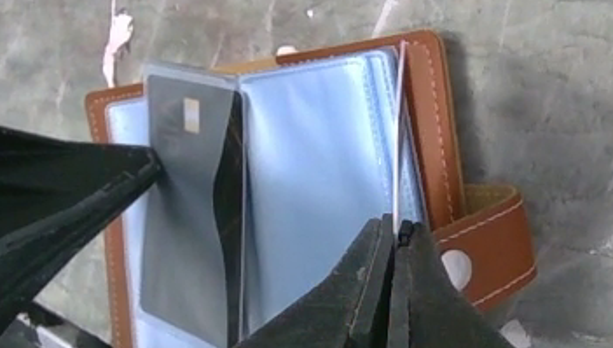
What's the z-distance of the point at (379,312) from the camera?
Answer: 10cm
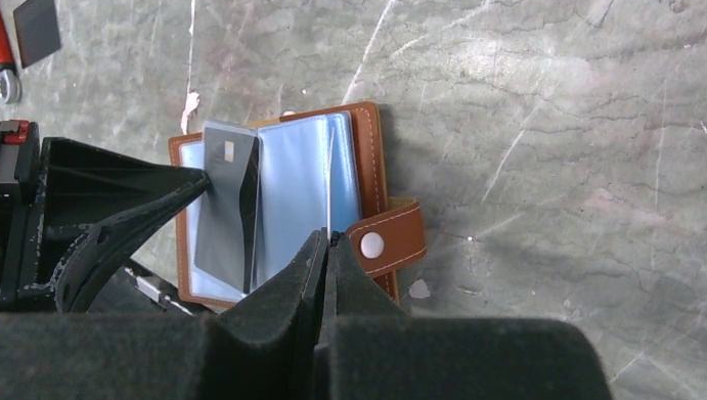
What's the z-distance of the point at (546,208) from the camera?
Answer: 16cm
